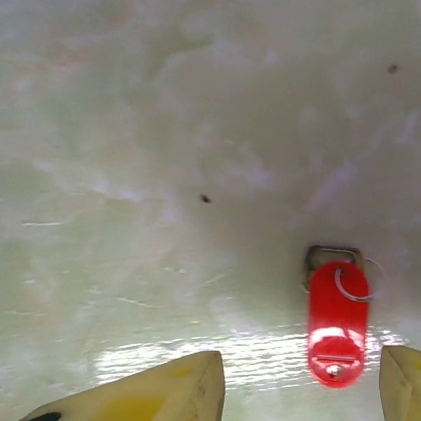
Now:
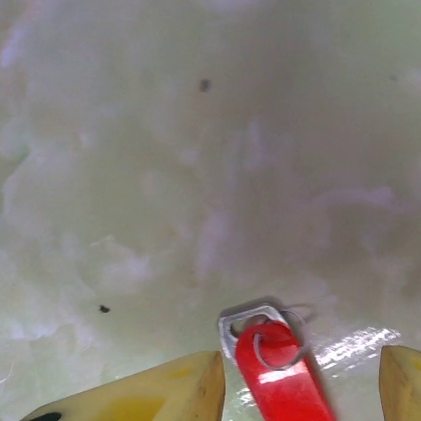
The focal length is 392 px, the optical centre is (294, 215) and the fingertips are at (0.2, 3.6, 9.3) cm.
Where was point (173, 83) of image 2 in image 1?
[370, 54]
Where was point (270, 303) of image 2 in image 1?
[357, 250]
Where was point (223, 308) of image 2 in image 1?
[315, 239]
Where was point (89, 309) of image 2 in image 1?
[190, 194]
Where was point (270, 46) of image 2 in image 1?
out of view
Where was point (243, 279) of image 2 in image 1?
[345, 222]
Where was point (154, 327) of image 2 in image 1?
[245, 231]
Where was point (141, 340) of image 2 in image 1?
[226, 238]
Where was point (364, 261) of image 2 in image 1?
out of view
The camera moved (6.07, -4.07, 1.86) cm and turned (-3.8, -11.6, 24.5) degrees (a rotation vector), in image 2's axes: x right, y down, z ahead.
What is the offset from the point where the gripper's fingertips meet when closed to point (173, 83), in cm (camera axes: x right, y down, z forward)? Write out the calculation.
Same point in image 1: (370, 54)
Lens distortion: small
Corrected for the turn = (370, 54) rotated by (3.8, 11.6, -24.5) degrees = (371, -20)
Shift in x = 371 - 173 = 198 px
Pixels from centre = 371 - 294 = 77 px
Depth = (focal length · move right - pixels from centre · move ahead) / shift = (392 · 6.07 - 77 · 1.86) / 198 = (2379.44 - 143.22) / 198 = 2236.22 / 198 = 11.3 cm
Right of the camera = (x - centre x) · depth / focal length = (173 - 294) · 11.3 / 392 = -3.5 cm
Down from the camera = (y - centre y) · depth / focal length = (83 - 215) · 11.3 / 392 = -3.8 cm
From the fingertips = (right, down, depth) - fingertips = (-3.5, -3.8, 11.3) - (0.2, 3.6, 9.3) = (-3.7, -7.4, 2.0) cm
Would the fingertips close on that exact spot? no
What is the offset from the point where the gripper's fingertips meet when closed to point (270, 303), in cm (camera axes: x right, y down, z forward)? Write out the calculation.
Same point in image 1: (357, 250)
Lens distortion: small
Corrected for the turn = (357, 250) rotated by (3.8, 11.6, -24.5) degrees = (444, 178)
Shift in x = 444 - 270 = 174 px
Pixels from centre = 444 - 294 = 150 px
Depth = (focal length · move right - pixels from centre · move ahead) / shift = (392 · 6.07 - 150 · 1.86) / 174 = (2379.44 - 279) / 174 = 2100.44 / 174 = 12.1 cm
Right of the camera = (x - centre x) · depth / focal length = (270 - 294) · 12.1 / 392 = -0.7 cm
Down from the camera = (y - centre y) · depth / focal length = (303 - 215) · 12.1 / 392 = 2.7 cm
From the fingertips = (right, down, depth) - fingertips = (-0.7, 2.7, 12.1) - (0.2, 3.6, 9.3) = (-0.9, -0.9, 2.8) cm
Would the fingertips close on that exact spot? no
